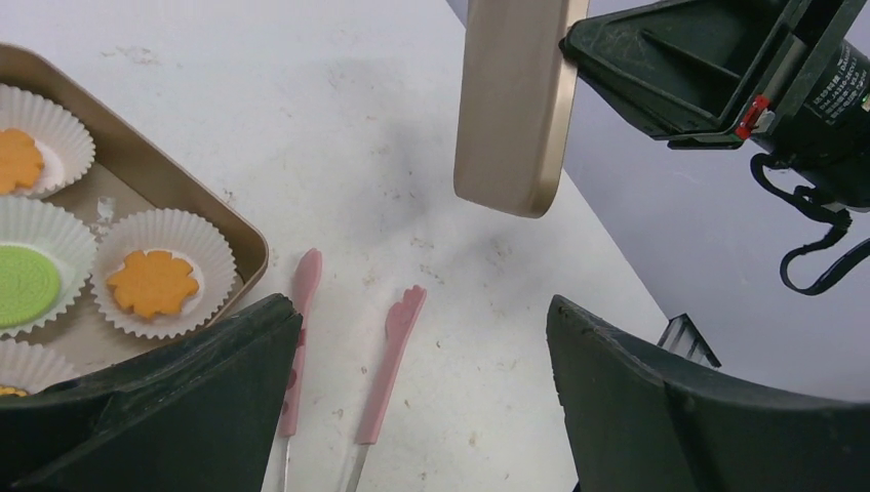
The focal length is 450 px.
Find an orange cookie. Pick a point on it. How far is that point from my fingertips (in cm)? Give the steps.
Where the fingertips would meet: at (417, 302), depth ≈ 14.9 cm
Orange cookie: at (152, 284), depth ≈ 25.8 cm
Ahead = object depth − fingertip depth = 25.8 − 14.9 = 10.9 cm
Right of the fingertips ≈ -15.9 cm
Down from the fingertips ≈ 0.2 cm
Straight-line distance = √(ahead² + right² + down²) = √(10.9² + (-15.9)² + 0.2²) = 19.3 cm
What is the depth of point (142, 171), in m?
0.272
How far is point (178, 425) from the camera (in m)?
0.082
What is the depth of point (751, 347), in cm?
63.8
